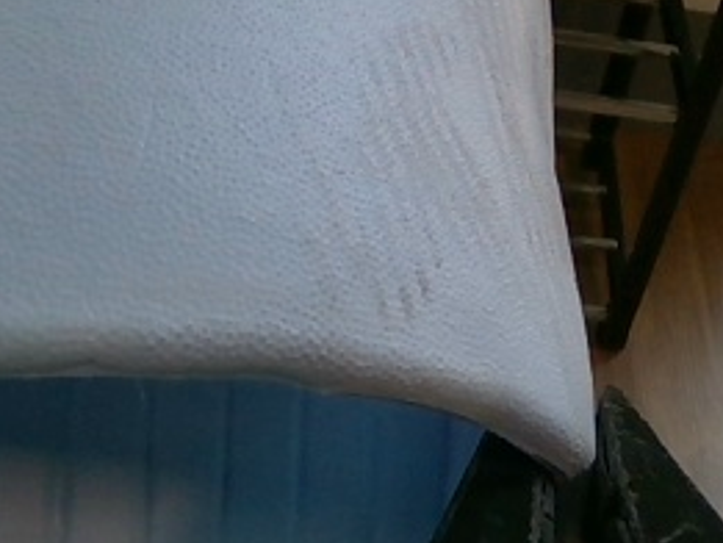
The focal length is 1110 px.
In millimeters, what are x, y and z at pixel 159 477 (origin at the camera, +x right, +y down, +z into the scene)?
(-22, 22, 125)

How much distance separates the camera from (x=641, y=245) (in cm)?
69.2

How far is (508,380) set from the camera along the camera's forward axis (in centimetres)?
7.9

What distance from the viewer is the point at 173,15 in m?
0.076

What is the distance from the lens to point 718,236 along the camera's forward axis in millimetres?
773

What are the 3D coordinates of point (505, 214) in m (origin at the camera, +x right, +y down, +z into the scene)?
(0.011, -0.005, 0.087)

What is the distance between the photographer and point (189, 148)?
72mm

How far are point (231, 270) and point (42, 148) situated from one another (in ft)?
0.045

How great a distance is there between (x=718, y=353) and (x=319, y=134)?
670 mm

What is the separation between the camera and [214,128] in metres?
0.073

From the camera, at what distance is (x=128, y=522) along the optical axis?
0.123 m

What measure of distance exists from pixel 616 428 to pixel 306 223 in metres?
0.030

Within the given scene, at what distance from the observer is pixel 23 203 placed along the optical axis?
68 millimetres

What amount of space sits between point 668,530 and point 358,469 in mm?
49

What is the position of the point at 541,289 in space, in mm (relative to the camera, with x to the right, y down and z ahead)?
(14, 1, 87)

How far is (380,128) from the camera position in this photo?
0.080 meters
